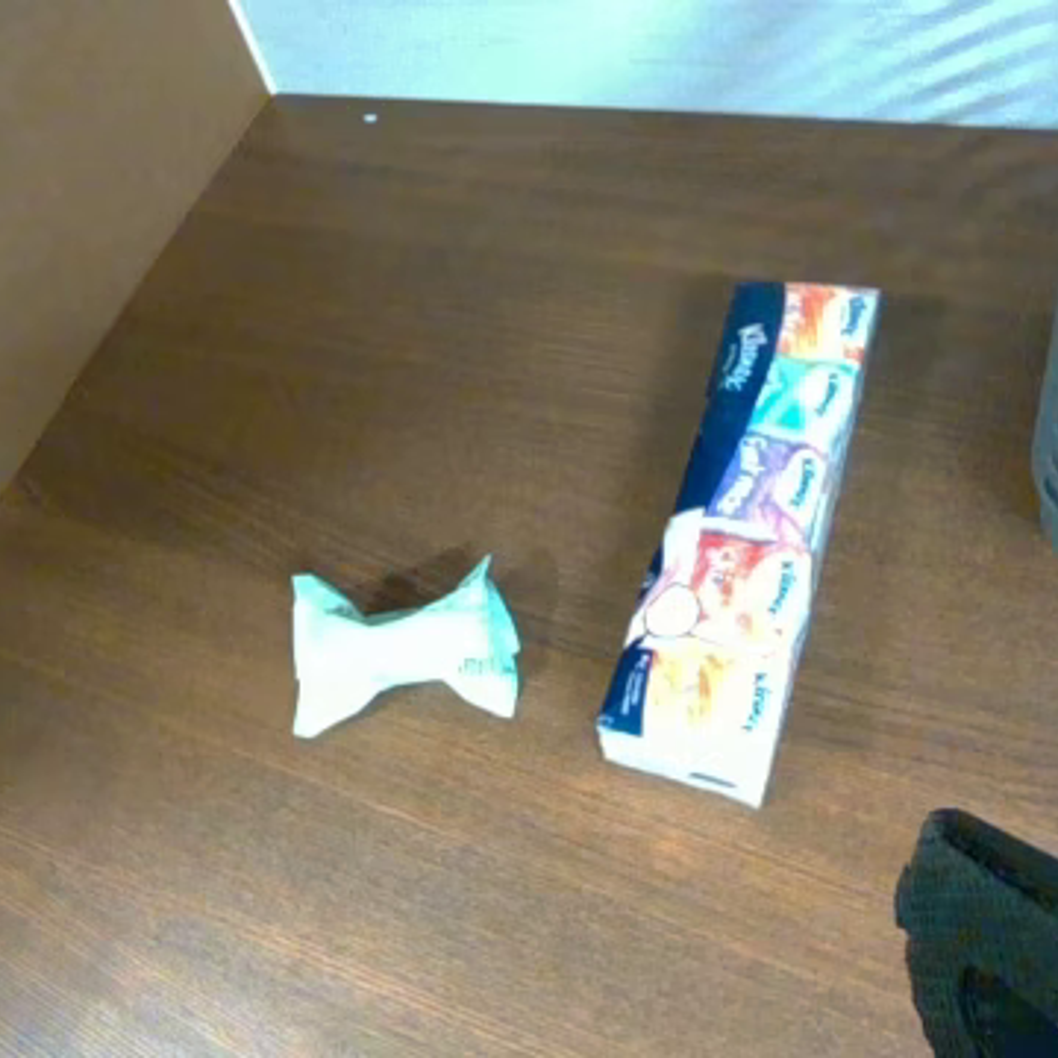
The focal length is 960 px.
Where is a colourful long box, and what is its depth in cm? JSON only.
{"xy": [692, 715], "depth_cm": 40.6}
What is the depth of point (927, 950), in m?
0.091
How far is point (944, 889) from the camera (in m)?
0.088
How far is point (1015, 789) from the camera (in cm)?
40.9
